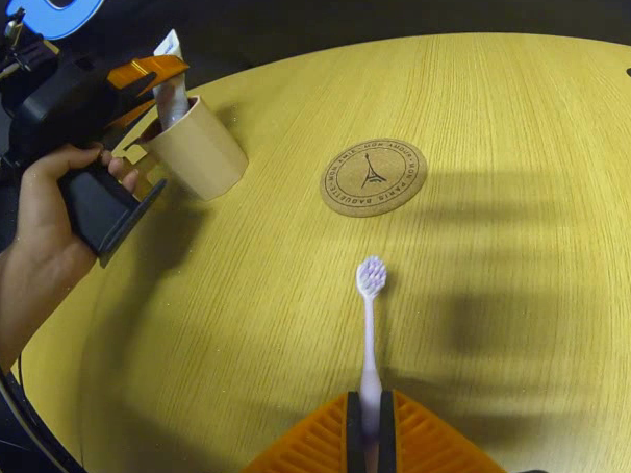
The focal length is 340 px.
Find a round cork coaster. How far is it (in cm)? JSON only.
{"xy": [376, 174], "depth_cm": 26.9}
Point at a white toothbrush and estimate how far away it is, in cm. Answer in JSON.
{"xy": [371, 276], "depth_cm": 19.4}
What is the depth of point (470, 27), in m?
0.38
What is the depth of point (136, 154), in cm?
49.8
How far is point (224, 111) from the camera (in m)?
0.45
